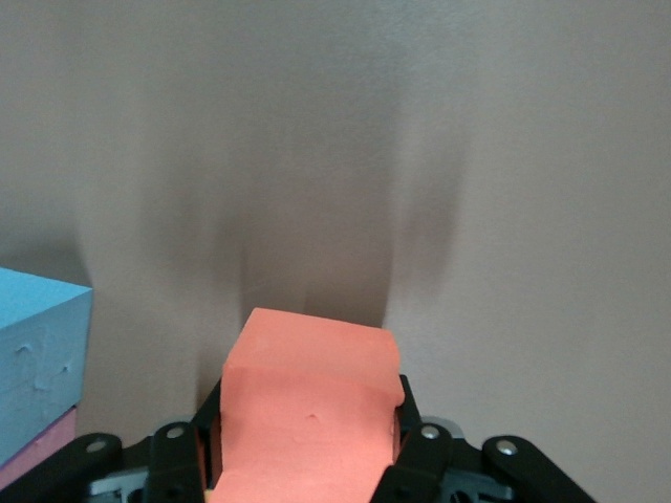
Q1. From where this photo was taken, how far away is the orange block near (315, 389)?
A1. approximately 12.7 cm

Q2. I'd like the distance from the camera to the spot at (356, 300).
A2. approximately 19.4 cm

Q3. Camera-to-spot at (612, 75) range?
A3. approximately 17.4 cm

Q4. Which of these two is further from the camera: the light blue block near (37, 357), the spot at (179, 432)?
A4. the light blue block near (37, 357)

Q5. please estimate depth for the spot at (537, 83)
A5. approximately 17.5 cm

Q6. Give the depth of the spot at (220, 72) relative to the camera.
A6. approximately 17.7 cm

Q7. What's the range from the camera to the spot at (307, 463)?
A7. approximately 13.1 cm

